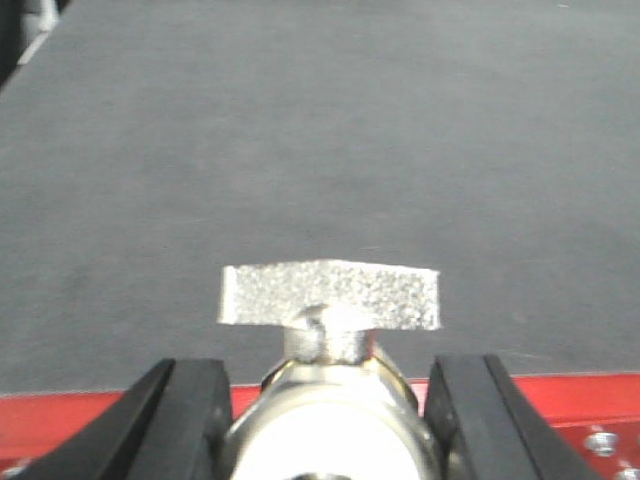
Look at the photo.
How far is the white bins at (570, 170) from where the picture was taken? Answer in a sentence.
I don't see any white bins in this image.
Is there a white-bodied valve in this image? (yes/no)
yes
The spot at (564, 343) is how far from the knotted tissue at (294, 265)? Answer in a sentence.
This image doesn't seem to have a knotted tissue in it.
